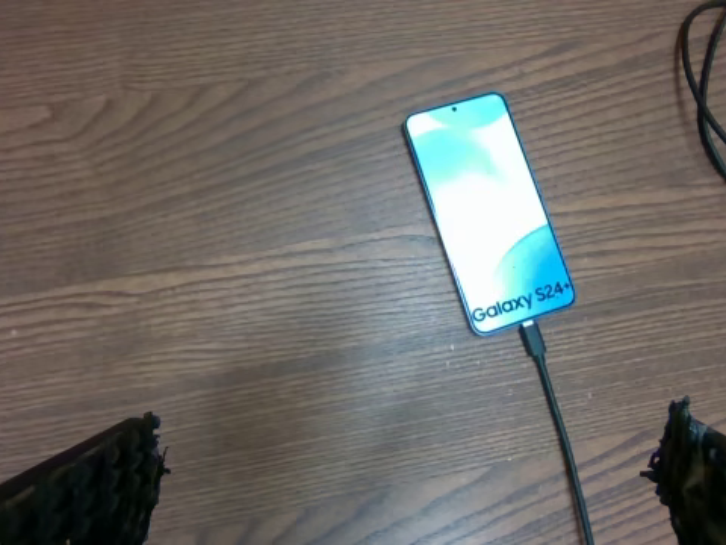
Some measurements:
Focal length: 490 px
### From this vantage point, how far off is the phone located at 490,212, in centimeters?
I'd say 32.6 cm.

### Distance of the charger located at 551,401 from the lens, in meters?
It's about 0.315 m away.

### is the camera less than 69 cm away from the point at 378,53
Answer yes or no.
yes

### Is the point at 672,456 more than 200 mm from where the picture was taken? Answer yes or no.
no

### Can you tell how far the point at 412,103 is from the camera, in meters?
0.344 m or so.

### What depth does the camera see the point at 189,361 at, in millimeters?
Around 315 mm.

